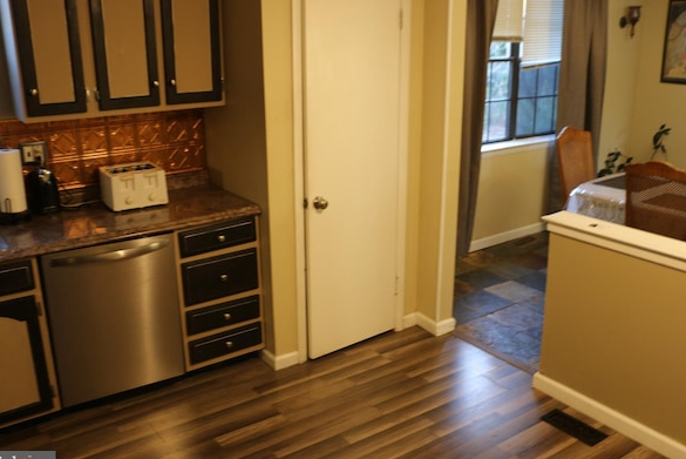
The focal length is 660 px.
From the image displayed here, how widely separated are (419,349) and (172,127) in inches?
73.8

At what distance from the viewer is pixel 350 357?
12.2 ft

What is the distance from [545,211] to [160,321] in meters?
3.73

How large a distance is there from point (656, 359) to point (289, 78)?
208cm

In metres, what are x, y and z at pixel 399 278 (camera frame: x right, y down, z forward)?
(0.33, 0.29, 3.90)

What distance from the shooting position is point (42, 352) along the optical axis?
2.97 metres

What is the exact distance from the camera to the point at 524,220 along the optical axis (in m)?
5.63

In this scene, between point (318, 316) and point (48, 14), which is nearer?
point (48, 14)

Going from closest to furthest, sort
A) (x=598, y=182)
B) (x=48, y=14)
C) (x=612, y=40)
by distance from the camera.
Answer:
1. (x=48, y=14)
2. (x=598, y=182)
3. (x=612, y=40)

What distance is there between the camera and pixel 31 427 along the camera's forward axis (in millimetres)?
3065

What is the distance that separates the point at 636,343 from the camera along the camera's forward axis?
2874mm

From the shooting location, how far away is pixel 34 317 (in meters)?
2.90

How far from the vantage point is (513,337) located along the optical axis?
3.92m

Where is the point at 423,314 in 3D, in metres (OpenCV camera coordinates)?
(0.49, 0.52, 4.02)

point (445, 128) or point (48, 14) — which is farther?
point (445, 128)

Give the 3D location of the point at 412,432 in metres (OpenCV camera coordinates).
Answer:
(0.32, 0.93, 3.04)

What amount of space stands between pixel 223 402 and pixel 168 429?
1.03 feet

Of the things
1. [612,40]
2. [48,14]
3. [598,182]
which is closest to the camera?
[48,14]

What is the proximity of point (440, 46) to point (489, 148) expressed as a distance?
181 centimetres

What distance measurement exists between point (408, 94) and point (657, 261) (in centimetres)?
158

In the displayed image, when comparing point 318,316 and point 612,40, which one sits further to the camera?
point 612,40

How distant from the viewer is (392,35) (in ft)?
11.4

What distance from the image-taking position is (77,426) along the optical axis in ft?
10.1
